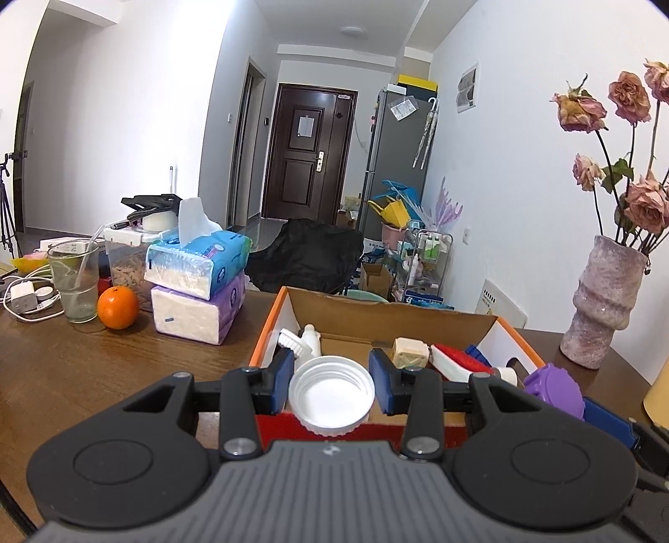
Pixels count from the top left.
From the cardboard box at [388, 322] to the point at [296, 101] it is 15.1 ft.
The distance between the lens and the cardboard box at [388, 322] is 1.4 ft.
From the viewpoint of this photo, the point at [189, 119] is 7.2 ft away.
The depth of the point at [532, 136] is 3.6 ft.
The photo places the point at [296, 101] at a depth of 13.5 ft.
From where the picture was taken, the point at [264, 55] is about 10.3 ft away.
